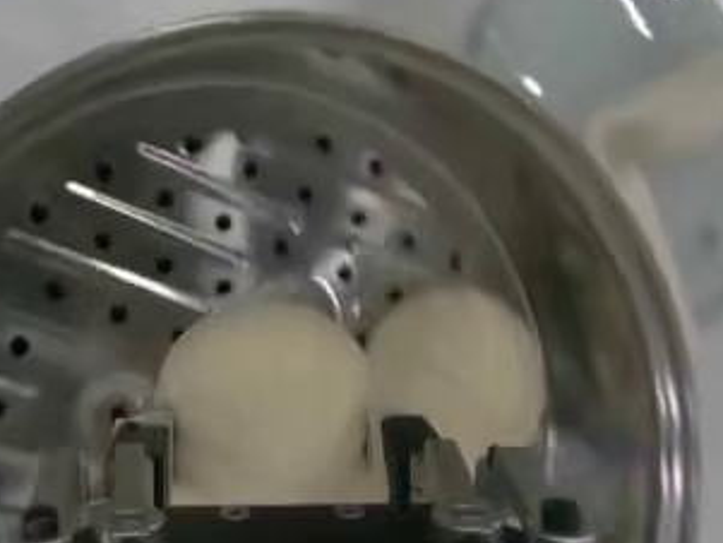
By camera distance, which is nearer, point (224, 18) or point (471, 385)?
point (224, 18)

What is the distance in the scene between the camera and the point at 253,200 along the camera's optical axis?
305mm

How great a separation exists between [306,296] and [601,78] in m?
0.34

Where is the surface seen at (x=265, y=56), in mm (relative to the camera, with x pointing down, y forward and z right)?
(-73, 264, -33)

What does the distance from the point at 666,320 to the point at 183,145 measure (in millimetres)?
185

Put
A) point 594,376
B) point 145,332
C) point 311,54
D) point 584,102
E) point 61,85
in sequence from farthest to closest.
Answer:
1. point 584,102
2. point 594,376
3. point 145,332
4. point 311,54
5. point 61,85

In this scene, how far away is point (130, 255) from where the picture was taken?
284mm

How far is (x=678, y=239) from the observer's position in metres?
0.59

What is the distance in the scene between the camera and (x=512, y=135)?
0.926 ft

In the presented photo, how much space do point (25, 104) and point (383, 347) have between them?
16.8 centimetres

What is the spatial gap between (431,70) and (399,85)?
27 mm

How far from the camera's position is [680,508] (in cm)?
30.7

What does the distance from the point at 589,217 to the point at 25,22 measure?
11.99 inches

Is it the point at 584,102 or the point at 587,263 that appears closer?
the point at 587,263

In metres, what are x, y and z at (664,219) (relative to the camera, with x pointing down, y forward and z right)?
(-0.036, 0.584, 0.205)

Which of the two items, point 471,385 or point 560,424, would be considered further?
point 560,424

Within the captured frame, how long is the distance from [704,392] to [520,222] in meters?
0.34

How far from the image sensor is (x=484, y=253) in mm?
348

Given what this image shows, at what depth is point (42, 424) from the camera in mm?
272

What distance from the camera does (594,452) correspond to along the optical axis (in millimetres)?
338

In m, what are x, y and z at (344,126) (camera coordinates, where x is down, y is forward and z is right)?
(-0.058, 0.320, -0.008)

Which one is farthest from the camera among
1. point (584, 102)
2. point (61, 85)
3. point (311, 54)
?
point (584, 102)

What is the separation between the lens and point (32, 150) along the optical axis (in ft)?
0.87
